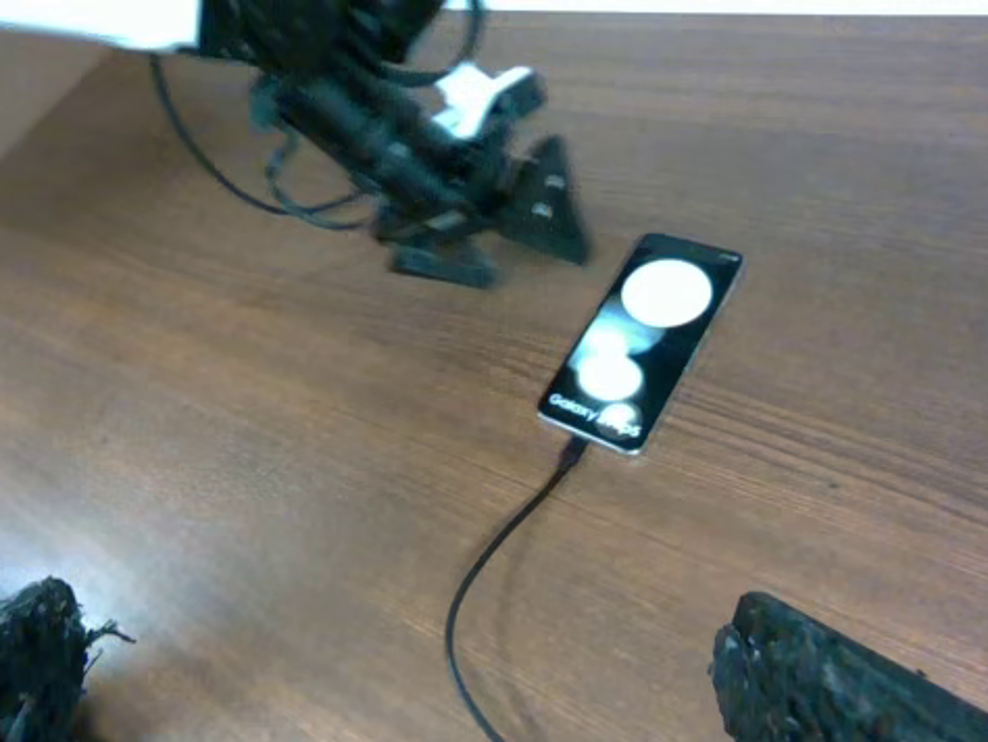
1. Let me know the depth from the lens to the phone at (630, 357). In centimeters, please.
About 43.9 cm
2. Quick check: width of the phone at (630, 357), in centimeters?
About 7.0 cm
